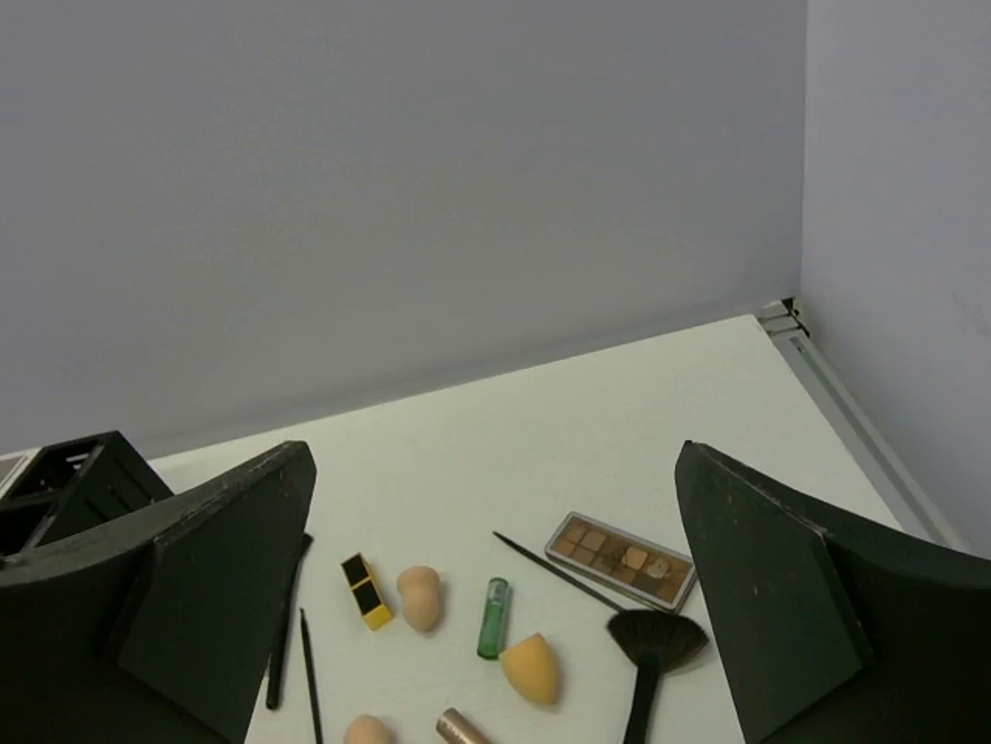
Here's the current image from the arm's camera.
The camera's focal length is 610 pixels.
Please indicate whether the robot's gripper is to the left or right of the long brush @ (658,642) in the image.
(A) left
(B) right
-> (A) left
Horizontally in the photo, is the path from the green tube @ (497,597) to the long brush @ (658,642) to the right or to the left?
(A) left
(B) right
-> (B) right
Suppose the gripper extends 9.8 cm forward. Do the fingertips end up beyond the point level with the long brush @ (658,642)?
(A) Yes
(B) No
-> (A) Yes
